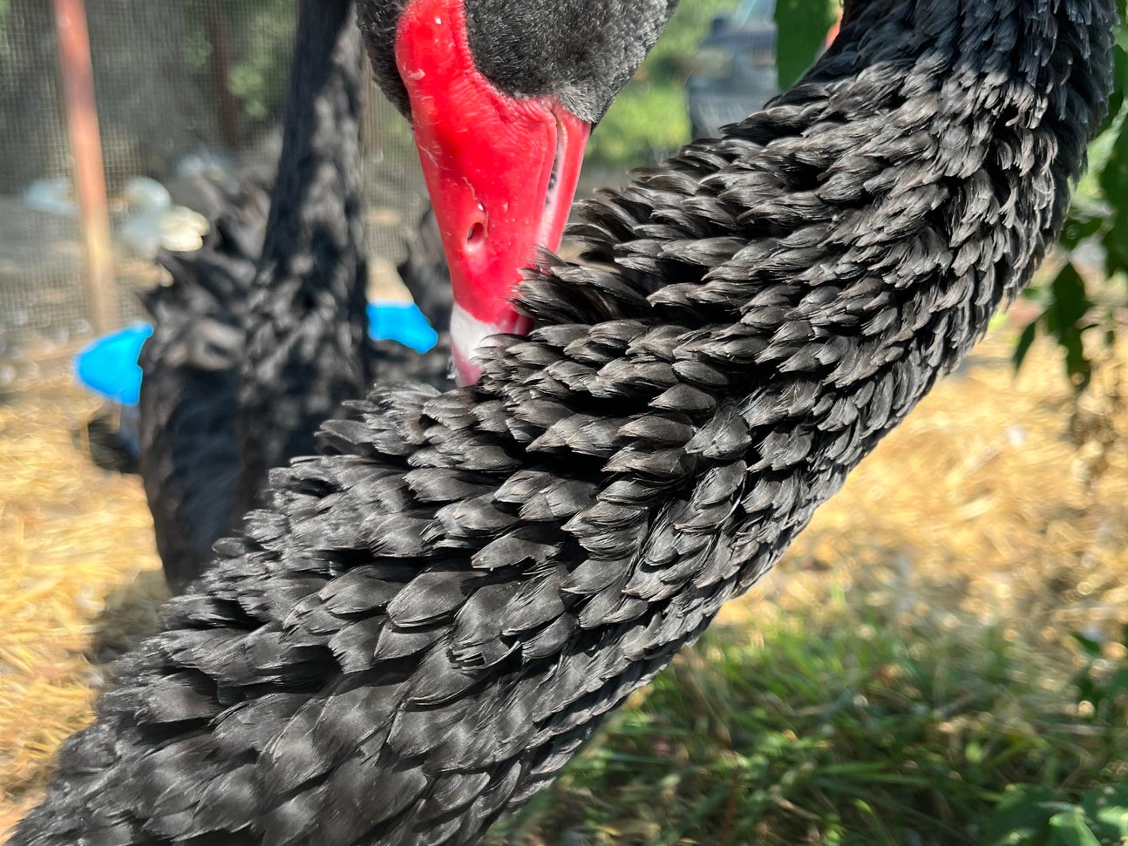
The segment joining the red metal fence post near 76,63 and the blue plastic tub near 128,341 has a length of 0.72 m.
